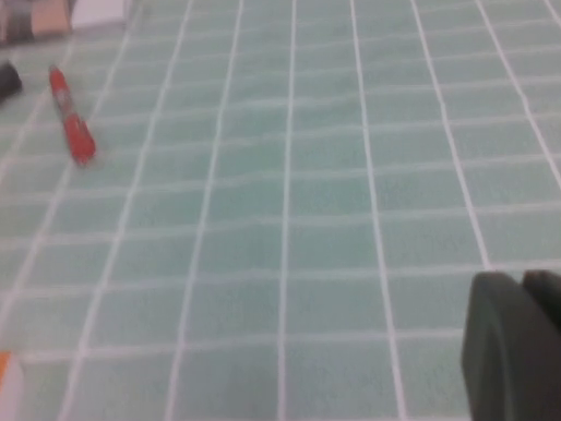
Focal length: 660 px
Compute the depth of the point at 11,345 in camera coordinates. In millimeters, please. 320 millimeters
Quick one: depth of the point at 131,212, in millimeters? 387 millimeters
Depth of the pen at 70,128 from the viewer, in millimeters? 454 millimeters
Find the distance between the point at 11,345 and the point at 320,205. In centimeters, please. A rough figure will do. 17 centimeters
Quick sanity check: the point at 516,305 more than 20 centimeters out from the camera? no
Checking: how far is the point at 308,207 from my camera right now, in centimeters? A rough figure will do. 37 centimeters
